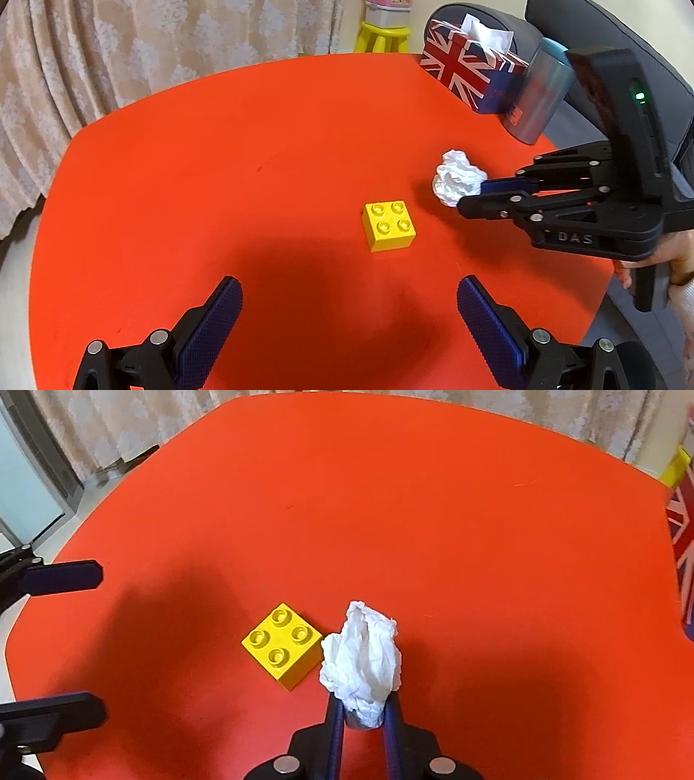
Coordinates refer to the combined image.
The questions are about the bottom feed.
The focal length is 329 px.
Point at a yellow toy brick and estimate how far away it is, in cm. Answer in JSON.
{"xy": [283, 645], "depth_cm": 15.8}
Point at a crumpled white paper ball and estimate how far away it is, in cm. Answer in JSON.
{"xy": [363, 657], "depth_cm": 10.6}
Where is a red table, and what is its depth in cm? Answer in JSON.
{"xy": [414, 500], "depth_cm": 22.8}
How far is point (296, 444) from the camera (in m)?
0.29
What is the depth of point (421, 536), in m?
0.21
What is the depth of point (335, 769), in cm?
8.0
